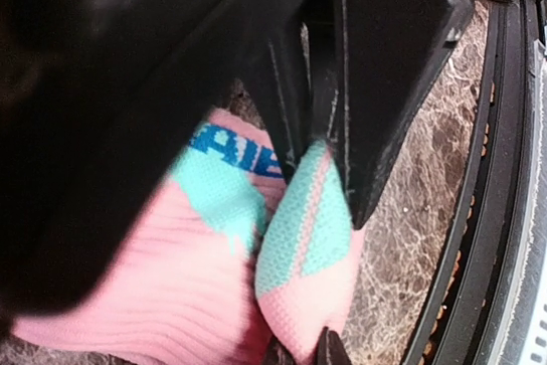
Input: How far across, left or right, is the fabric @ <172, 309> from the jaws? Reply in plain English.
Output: For the fingers to line up with the fabric @ <172, 309>, the hand should shift 0.039 m to the left.
